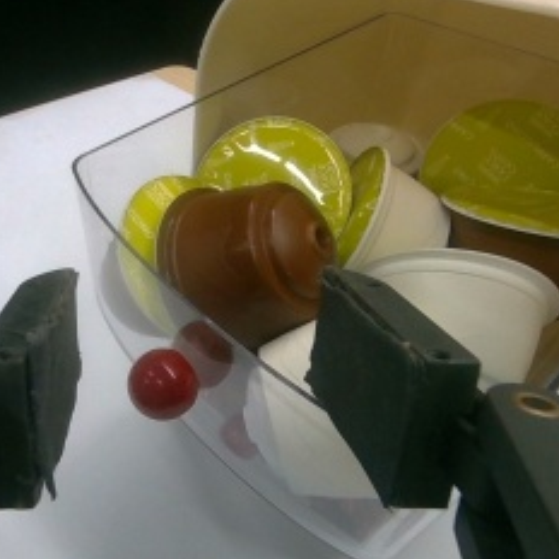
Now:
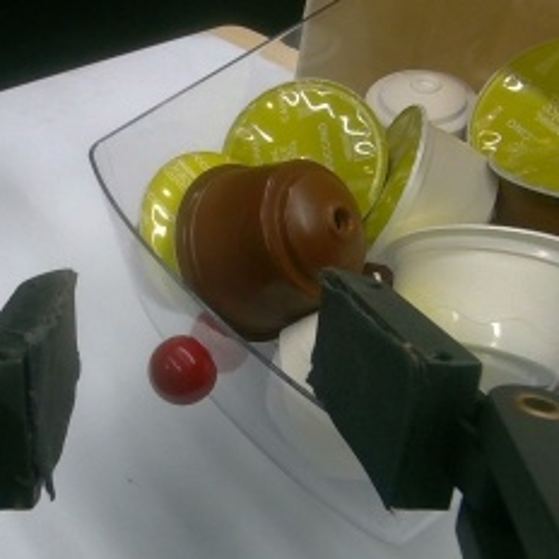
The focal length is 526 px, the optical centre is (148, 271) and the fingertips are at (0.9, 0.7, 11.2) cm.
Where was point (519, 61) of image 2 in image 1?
[462, 117]
